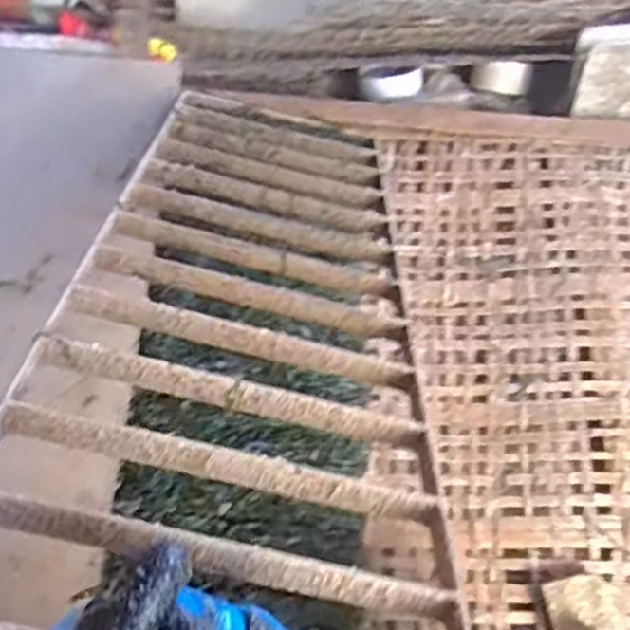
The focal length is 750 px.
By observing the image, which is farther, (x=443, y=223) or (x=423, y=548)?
(x=443, y=223)

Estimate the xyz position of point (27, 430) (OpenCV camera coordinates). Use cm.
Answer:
(-14.2, 5.7, 36.8)

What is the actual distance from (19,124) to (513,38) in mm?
609

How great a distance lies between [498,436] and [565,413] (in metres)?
0.070

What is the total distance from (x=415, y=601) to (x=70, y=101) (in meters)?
0.698

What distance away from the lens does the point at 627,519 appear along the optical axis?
27.49 inches

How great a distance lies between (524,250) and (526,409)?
0.637 ft

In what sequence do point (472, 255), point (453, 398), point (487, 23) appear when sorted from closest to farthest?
point (453, 398) < point (472, 255) < point (487, 23)

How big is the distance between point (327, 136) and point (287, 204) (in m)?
0.222

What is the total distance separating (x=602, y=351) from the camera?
780 millimetres

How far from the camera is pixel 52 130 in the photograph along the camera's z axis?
82.6 cm

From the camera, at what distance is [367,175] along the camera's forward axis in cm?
79.9

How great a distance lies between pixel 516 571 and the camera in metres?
0.675

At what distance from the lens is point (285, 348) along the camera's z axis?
482 mm

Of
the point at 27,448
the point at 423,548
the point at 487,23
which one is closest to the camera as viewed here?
the point at 27,448

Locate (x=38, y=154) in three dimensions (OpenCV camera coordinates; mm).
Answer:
(-298, -173, 815)

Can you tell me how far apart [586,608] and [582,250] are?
15.18 inches

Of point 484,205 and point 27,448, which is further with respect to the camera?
point 484,205

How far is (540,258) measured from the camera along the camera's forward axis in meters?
0.849

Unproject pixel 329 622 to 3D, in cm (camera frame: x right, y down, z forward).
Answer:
(1.2, 26.0, 62.5)

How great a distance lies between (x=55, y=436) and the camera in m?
0.371

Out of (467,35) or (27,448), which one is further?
(467,35)

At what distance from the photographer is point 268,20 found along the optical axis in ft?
3.375
